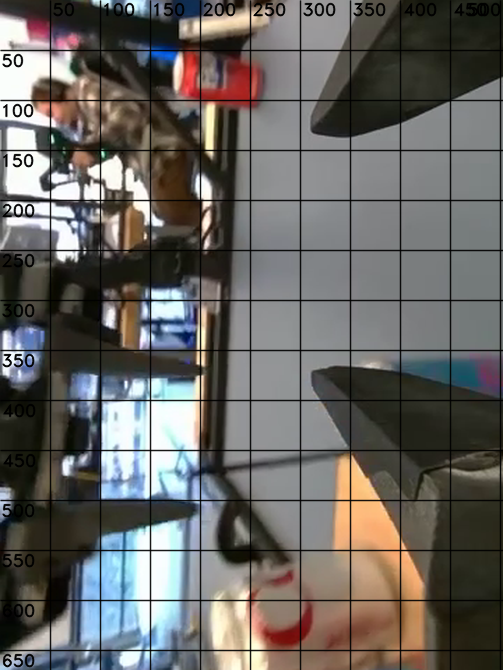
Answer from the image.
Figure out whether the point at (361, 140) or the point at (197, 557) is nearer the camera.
the point at (361, 140)
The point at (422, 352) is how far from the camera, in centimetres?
37.8 centimeters
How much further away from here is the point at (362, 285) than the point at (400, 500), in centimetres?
38.4 centimeters
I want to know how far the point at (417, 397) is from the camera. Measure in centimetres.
8.5 centimeters
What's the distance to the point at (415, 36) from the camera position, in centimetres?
6.6 centimeters
